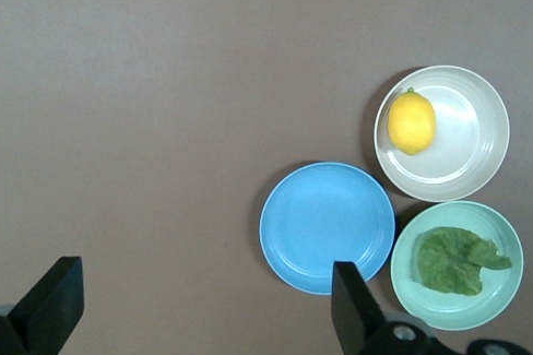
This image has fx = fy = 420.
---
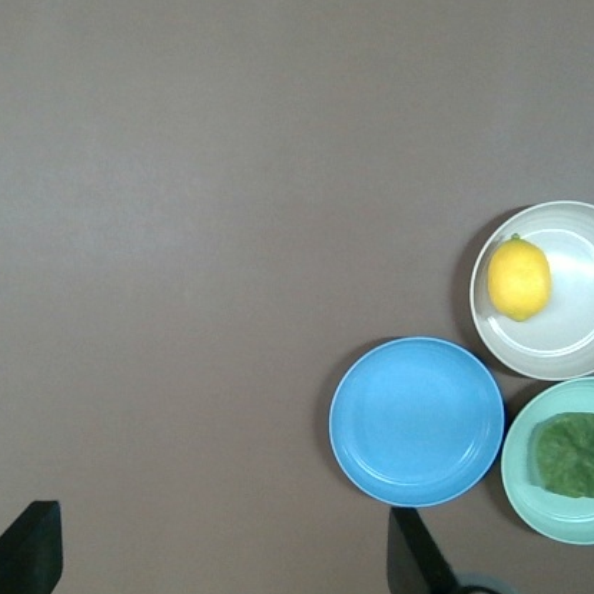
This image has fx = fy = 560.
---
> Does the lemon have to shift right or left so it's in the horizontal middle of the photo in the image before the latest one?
left
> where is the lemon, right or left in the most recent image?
right
